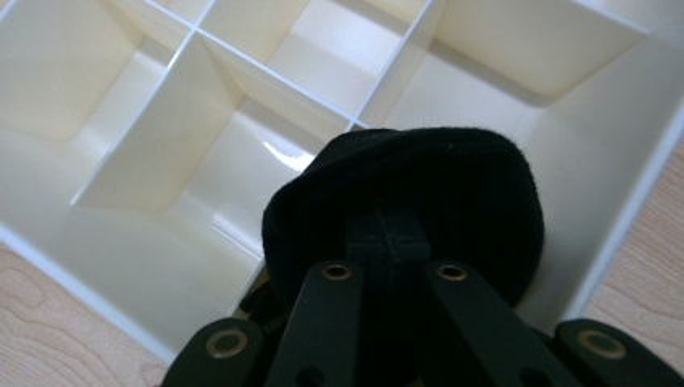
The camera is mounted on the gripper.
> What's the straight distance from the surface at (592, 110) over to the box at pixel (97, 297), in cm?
I'd say 13.7 cm.
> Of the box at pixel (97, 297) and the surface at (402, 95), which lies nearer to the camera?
the box at pixel (97, 297)
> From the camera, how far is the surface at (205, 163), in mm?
Approximately 149 mm.
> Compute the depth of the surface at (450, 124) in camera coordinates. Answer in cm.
The depth is 14.4 cm.
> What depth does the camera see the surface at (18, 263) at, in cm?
Around 15.1 cm.
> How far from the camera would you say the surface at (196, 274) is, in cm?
I'd estimate 11.3 cm.
